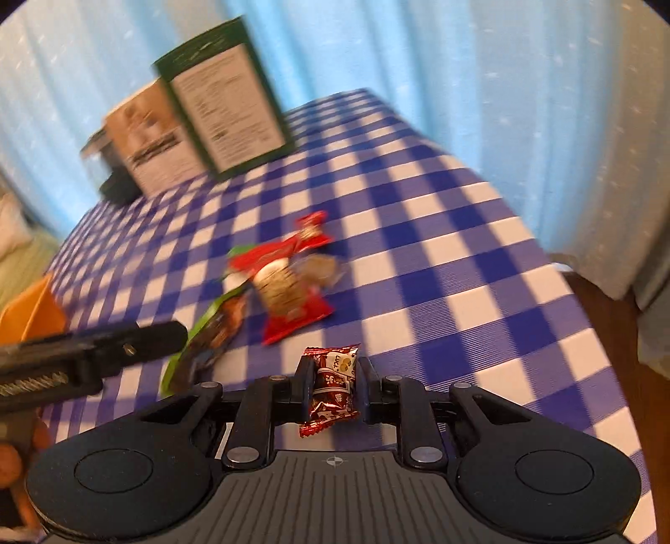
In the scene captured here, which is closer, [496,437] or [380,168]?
[496,437]

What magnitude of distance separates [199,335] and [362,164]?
0.784 feet

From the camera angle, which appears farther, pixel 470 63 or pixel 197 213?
pixel 470 63

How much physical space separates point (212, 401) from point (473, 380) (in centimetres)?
13.6

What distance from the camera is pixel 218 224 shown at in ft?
1.072

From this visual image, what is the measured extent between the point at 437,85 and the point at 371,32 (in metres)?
0.185

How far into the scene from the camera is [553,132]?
0.527 metres

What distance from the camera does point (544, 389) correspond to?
0.136 meters

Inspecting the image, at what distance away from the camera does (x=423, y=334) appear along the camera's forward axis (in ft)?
0.600

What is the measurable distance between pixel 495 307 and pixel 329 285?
0.117 m

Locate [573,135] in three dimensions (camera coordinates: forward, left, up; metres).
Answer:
(0.535, -0.593, 0.383)

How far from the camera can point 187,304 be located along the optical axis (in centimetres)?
26.3

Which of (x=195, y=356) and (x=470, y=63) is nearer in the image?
(x=195, y=356)

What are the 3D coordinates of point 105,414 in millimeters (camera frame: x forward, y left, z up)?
(210, 207, -113)

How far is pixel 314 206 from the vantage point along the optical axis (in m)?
0.293

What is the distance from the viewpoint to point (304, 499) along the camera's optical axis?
45 mm

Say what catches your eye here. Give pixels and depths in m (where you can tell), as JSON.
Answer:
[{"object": "pouch", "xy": [205, 339], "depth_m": 0.199}, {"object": "orange basket", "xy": [32, 314]}, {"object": "red packet", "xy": [289, 289], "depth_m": 0.204}, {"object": "small dark red candy", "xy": [333, 387], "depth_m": 0.131}]

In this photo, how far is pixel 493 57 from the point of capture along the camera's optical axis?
0.447m
